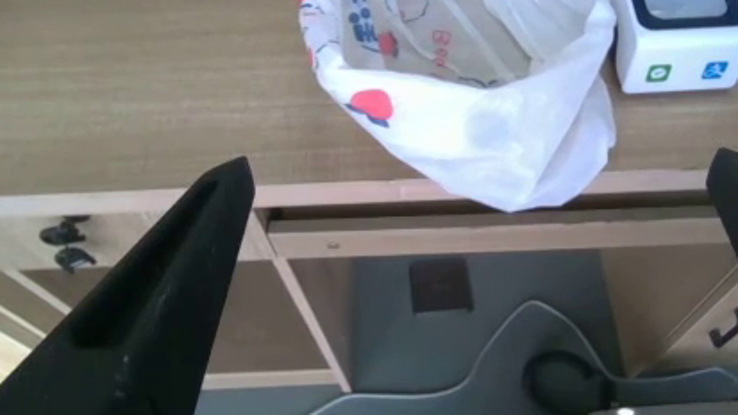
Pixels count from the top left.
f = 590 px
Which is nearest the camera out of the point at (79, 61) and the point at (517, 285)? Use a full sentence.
Measured from the camera, the closer of the point at (79, 61) and the point at (517, 285) is the point at (79, 61).
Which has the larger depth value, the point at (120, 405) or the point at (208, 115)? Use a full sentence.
Of the point at (120, 405) and the point at (208, 115), the one farther from the camera is the point at (208, 115).
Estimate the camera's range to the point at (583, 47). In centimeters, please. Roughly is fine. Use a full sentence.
Relative to the camera, the point at (583, 47) sits at a depth of 42 centimetres.
